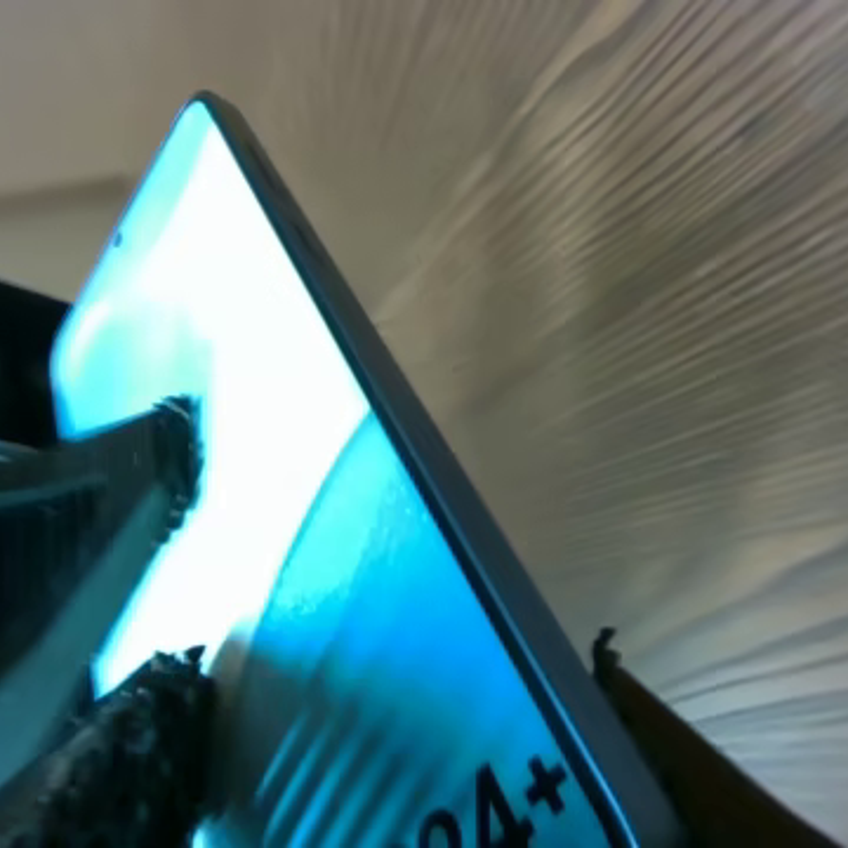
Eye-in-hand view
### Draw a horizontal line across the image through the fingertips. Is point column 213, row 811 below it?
Yes.

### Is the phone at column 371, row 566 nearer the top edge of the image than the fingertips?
Yes.

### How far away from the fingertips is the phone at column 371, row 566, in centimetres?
Roughly 2.4 cm.

